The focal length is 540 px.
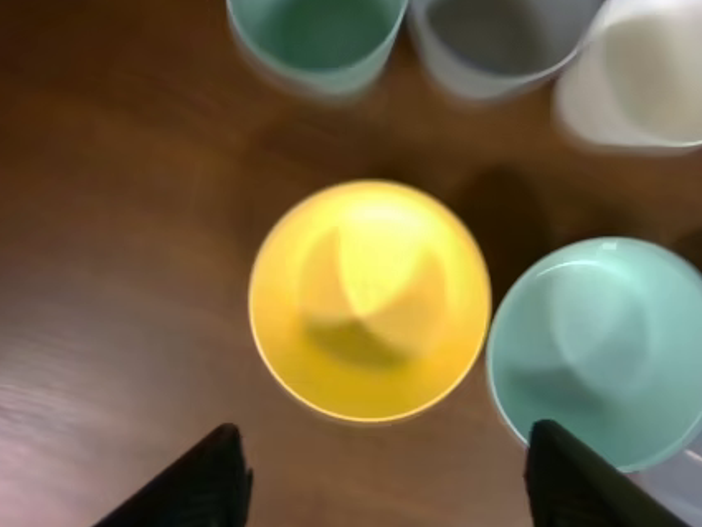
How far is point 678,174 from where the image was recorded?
28.9 cm

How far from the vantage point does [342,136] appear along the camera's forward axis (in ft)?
0.994

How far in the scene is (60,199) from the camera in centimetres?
32.0

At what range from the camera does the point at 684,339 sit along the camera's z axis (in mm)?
280

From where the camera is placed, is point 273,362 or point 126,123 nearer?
point 273,362

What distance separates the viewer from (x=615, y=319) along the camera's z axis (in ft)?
0.977

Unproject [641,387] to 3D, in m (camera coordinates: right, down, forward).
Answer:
(0.169, 0.072, 0.297)

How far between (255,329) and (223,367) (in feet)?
0.173

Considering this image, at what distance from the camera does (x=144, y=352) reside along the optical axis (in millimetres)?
324

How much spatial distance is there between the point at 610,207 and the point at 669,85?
0.072 meters

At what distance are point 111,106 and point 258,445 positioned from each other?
0.213m

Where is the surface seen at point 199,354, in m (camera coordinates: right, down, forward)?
(-0.088, 0.053, 0.321)

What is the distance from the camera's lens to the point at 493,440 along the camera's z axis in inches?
12.24

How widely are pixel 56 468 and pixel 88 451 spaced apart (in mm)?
22

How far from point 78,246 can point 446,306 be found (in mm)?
215

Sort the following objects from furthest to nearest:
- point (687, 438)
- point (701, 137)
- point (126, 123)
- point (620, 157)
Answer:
point (126, 123) > point (620, 157) > point (687, 438) > point (701, 137)

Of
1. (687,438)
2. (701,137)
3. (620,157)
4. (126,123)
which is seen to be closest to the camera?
(701,137)

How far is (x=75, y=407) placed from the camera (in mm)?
331

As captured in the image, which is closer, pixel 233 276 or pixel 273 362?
pixel 273 362

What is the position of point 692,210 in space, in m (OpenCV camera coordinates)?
(0.195, -0.030, 0.290)

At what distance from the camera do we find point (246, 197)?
311 mm

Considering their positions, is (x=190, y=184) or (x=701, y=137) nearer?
(x=701, y=137)

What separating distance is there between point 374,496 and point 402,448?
3.4cm
